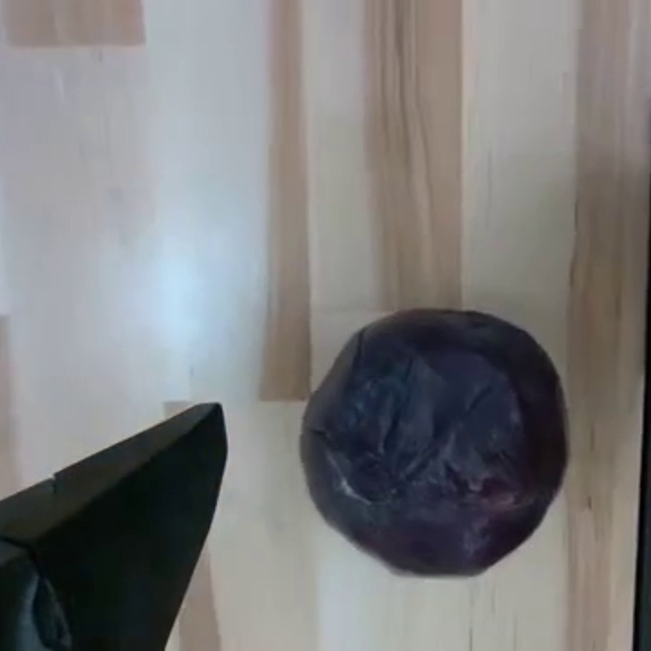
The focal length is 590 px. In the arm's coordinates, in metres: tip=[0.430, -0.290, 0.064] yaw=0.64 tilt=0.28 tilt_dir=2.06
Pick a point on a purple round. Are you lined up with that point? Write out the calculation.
Purple round: pixel (434, 440)
Where the gripper would land: (435, 421)
Gap right in the picture ≈ 0.000 m
Gap up in the picture ≈ -0.004 m
Picture right, in the arm's axes = (cos(yaw), sin(yaw)) = (cos(0.64), sin(0.64)) = (0.802, 0.597)
Picture up, in the arm's axes = (-sin(yaw), cos(yaw)) = (-0.597, 0.802)
Move = gap right × picture right + gap up × picture up = 0.000 × (0.802, 0.597) + (-0.004) × (-0.597, 0.802) = (0.002, -0.003) m
New position = tip + move = (0.430, -0.290) + (0.002, -0.003) = (0.432, -0.293) m
Length of the move = √(0.002² + (-0.003)²) = 0.004 m
Lined up (within 0.02 m)? 0.004 < 0.02, so yes
